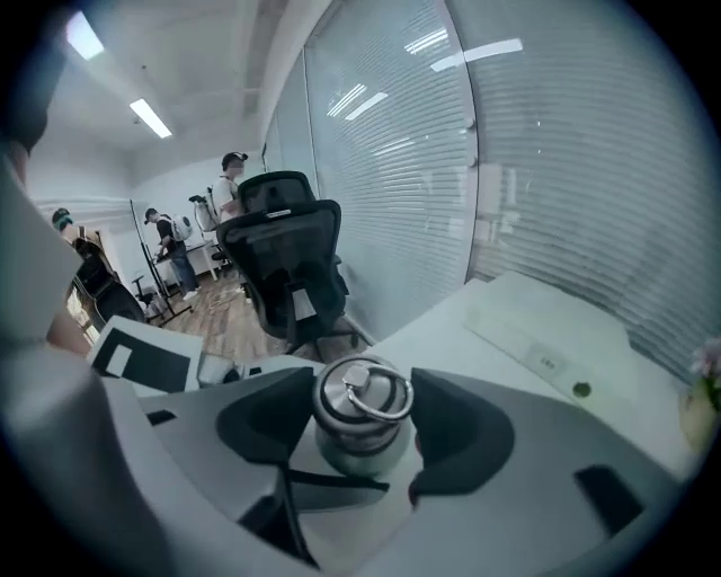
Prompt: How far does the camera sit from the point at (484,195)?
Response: 34.7 cm

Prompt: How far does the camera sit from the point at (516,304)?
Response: 21.6 cm

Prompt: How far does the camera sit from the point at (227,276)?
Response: 287.7 cm

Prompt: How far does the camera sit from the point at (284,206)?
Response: 53.8 cm

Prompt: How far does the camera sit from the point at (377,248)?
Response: 80.0 cm

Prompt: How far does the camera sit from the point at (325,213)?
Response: 63.4 cm

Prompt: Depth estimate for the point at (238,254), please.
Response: 56.0 cm

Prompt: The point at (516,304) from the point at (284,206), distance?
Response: 68.5 cm

